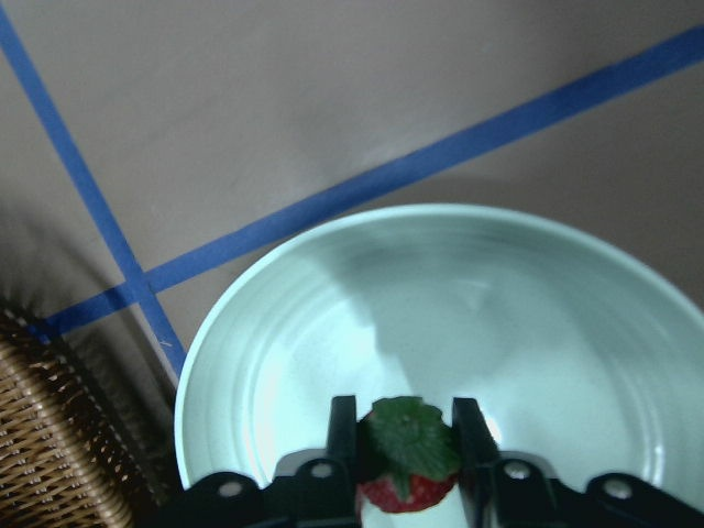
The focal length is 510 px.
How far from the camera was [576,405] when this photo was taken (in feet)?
0.59

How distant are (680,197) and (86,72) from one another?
21.3 centimetres

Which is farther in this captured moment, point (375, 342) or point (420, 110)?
point (375, 342)

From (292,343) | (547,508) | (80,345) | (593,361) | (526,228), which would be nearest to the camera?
(547,508)

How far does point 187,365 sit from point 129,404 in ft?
0.21

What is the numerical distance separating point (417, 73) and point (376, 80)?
14 millimetres

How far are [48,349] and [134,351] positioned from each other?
40mm

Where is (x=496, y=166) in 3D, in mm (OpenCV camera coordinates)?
(47, -33, 169)

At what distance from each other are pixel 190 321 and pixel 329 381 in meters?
0.06

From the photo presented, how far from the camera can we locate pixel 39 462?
212 mm

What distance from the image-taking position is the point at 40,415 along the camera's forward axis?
201 mm

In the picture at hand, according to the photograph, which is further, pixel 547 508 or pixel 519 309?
pixel 519 309

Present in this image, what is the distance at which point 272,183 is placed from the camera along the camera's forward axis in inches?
7.38

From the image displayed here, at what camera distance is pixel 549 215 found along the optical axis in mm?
169

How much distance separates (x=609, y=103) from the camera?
6.19 inches

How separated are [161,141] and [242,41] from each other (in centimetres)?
4.9

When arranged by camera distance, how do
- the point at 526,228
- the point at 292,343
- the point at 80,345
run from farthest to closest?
the point at 80,345 → the point at 292,343 → the point at 526,228

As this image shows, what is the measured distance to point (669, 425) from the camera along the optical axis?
0.17 m

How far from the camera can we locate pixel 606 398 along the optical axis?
0.575 feet

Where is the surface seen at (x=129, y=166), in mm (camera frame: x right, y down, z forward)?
(-88, -39, 198)

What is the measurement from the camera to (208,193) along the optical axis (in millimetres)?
194

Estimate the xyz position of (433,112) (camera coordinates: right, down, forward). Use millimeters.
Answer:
(26, -51, 169)

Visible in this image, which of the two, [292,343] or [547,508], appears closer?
[547,508]
